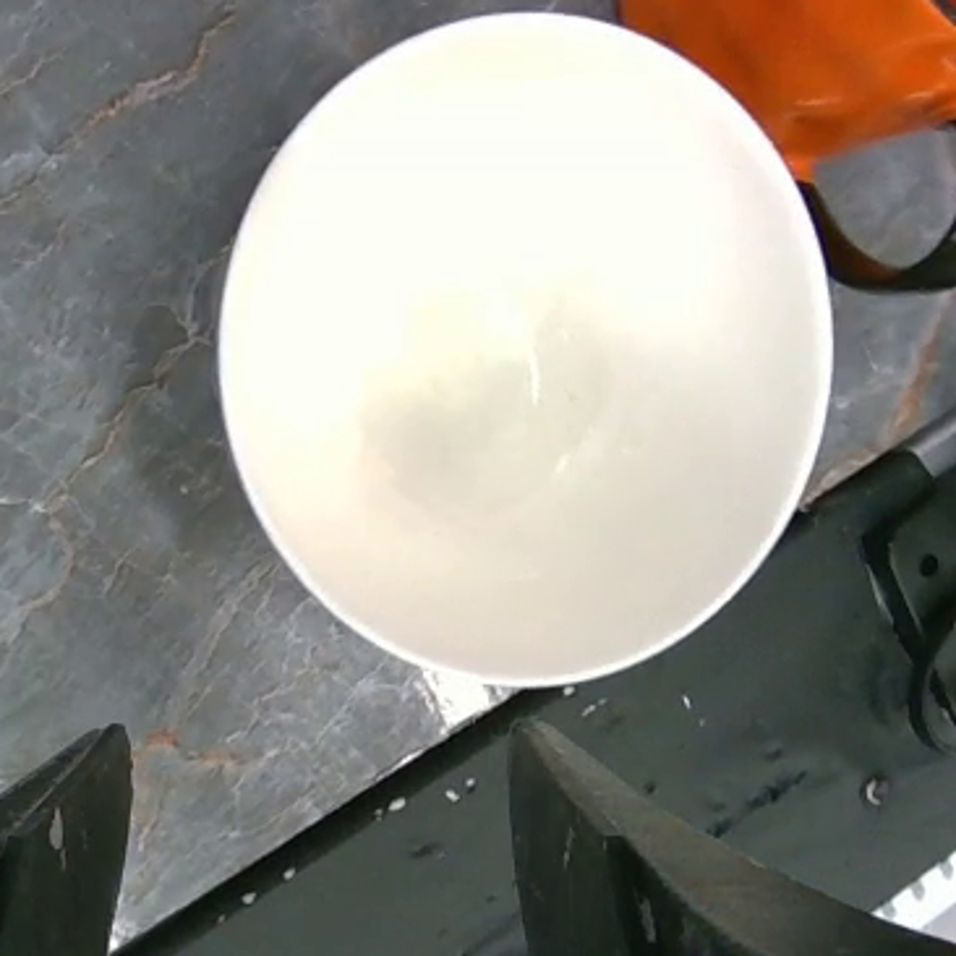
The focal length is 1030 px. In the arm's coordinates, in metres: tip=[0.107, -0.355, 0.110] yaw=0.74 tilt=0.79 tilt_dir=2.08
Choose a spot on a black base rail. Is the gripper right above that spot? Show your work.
Black base rail: pixel (432, 897)
Where the gripper would land: (228, 656)
Offset right in the image: about 0.052 m
Offset up in the image: about -0.065 m
Image right, in the arm's axes = (cos(yaw), sin(yaw)) = (cos(0.74), sin(0.74)) = (0.738, 0.674)
Image up, in the arm's axes = (-sin(yaw), cos(yaw)) = (-0.674, 0.738)
Move = offset right * image right + offset up * image up = 0.052 * (0.738, 0.674) + (-0.065) * (-0.674, 0.738) = (0.082, -0.013) m
Goal = tip + move = (0.107, -0.355) + (0.082, -0.013) = (0.189, -0.368) m
Distance to move = sqrt(0.082^2 + (-0.013)^2) = 0.083 m
Lined up (within 0.02 m)? 0.083 >= 0.02, so no
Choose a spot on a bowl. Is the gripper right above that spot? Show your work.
Bowl: pixel (528, 348)
Where the gripper would land: (228, 656)
Offset right in the image: about 0.068 m
Offset up in the image: about 0.072 m
Image right, in the arm's axes = (cos(yaw), sin(yaw)) = (cos(0.74), sin(0.74)) = (0.738, 0.674)
Image up, in the arm's axes = (-sin(yaw), cos(yaw)) = (-0.674, 0.738)
Move = offset right * image right + offset up * image up = 0.068 * (0.738, 0.674) + 0.072 * (-0.674, 0.738) = (0.002, 0.099) m
Goal = tip + move = (0.107, -0.355) + (0.002, 0.099) = (0.109, -0.256) m
Distance to move = sqrt(0.002^2 + 0.099^2) = 0.099 m
Lined up (within 0.02 m)? 0.099 >= 0.02, so no
